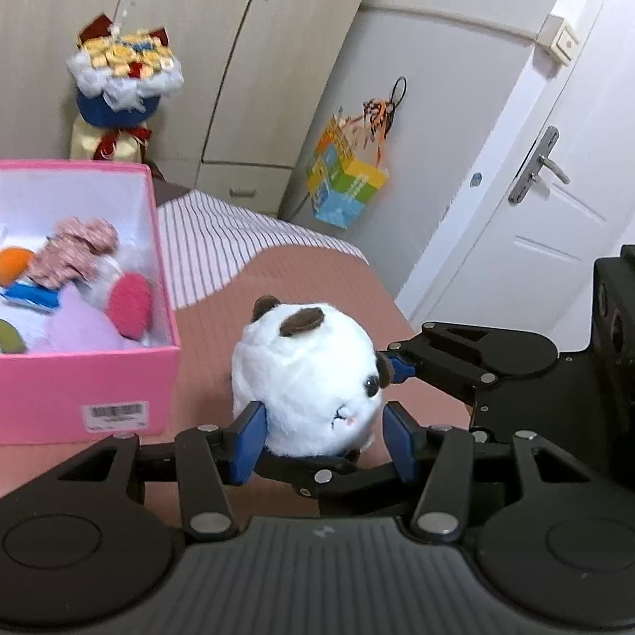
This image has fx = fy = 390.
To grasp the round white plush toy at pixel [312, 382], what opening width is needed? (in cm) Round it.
Maybe 7 centimeters.
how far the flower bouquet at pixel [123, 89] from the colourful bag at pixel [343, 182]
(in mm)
About 546 millimeters.
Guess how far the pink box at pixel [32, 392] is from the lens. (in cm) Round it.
The pink box at pixel [32, 392] sits about 19 centimeters away.
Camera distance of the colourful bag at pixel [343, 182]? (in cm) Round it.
I'd estimate 89 centimeters.
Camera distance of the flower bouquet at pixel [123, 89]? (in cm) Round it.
It's about 58 centimeters away.
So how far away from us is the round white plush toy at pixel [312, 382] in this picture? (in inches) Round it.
About 6 inches from the camera.
